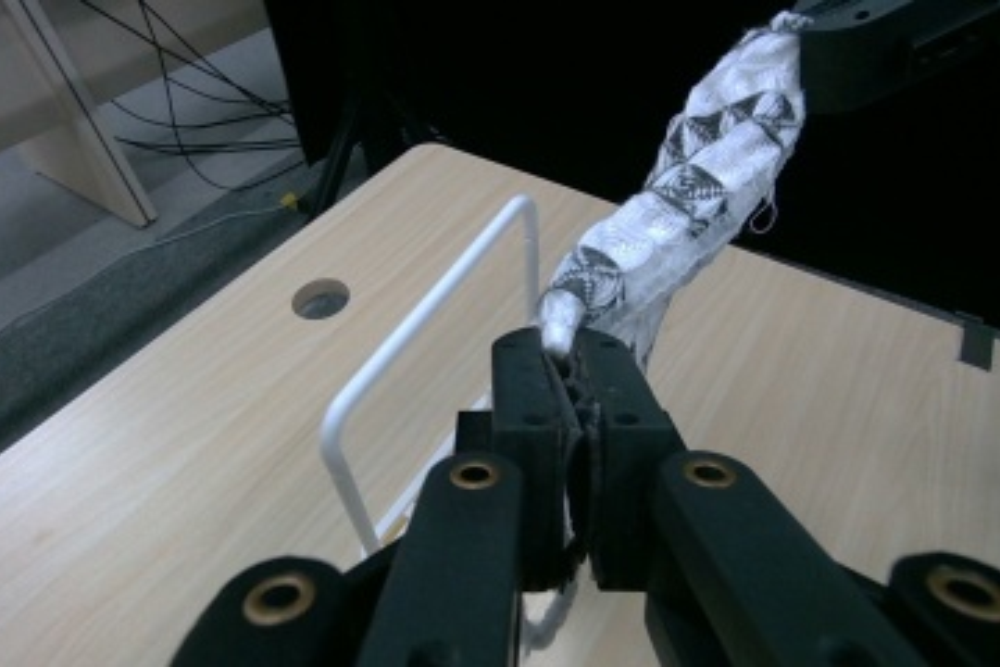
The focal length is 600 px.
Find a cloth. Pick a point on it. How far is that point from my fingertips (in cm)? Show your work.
Where the fingertips would meet: at (560, 367), depth ≈ 11.2 cm
Cloth: at (673, 209), depth ≈ 13.1 cm
Ahead = object depth − fingertip depth = 13.1 − 11.2 = 1.9 cm
Right of the fingertips ≈ 2.7 cm
Down from the fingertips ≈ -3.3 cm
Distance = √(ahead² + right² + down²) = √(1.9² + 2.7² + (-3.3)²) = 4.7 cm
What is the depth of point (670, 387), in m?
0.444
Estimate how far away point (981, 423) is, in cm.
41.6
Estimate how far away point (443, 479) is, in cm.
6.9
